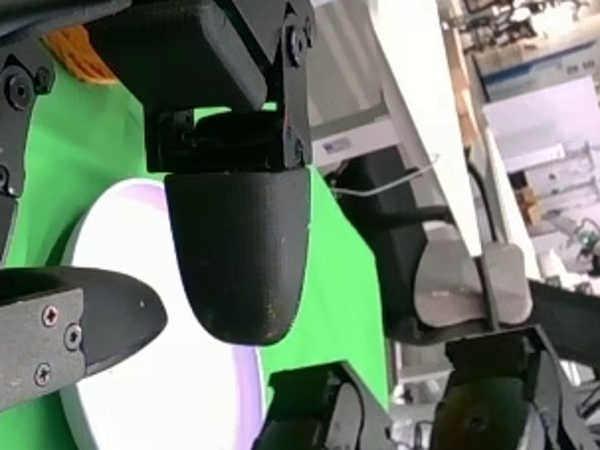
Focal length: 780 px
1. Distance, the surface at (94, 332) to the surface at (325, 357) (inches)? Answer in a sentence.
Taking depth into account, the surface at (94, 332) and the surface at (325, 357) are 23.4 inches apart.
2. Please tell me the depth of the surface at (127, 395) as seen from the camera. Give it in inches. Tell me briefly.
The depth at the surface at (127, 395) is 15.9 inches.
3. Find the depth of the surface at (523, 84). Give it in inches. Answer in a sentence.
The surface at (523, 84) has a depth from the camera of 221.3 inches.
